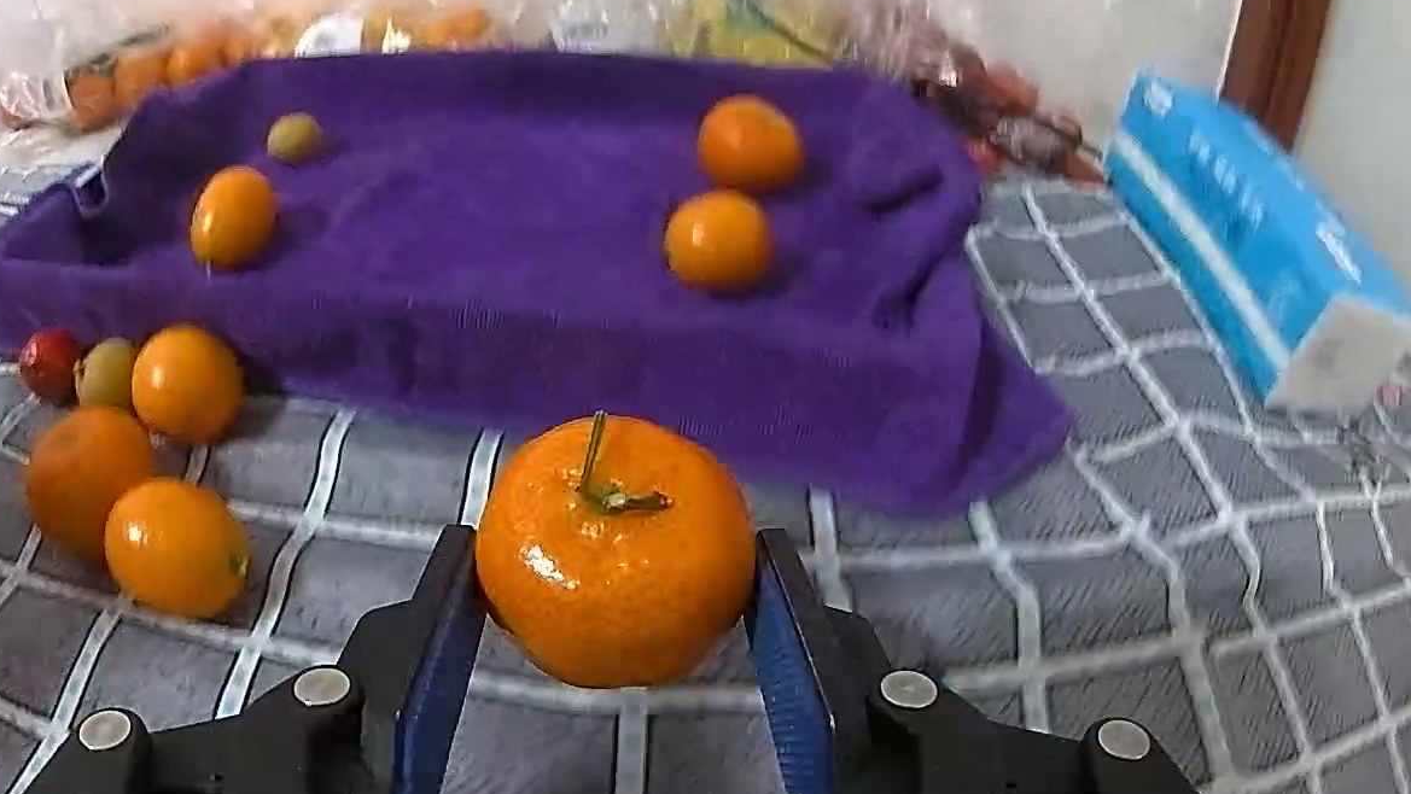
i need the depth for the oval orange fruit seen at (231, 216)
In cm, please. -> 24.1 cm.
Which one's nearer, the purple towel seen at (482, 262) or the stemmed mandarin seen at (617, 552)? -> The stemmed mandarin.
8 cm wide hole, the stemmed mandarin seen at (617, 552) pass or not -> Yes.
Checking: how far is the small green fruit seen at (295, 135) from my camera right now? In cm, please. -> 30.8 cm.
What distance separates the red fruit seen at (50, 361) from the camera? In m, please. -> 0.192 m.
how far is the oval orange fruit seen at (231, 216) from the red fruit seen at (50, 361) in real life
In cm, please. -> 8.5 cm.
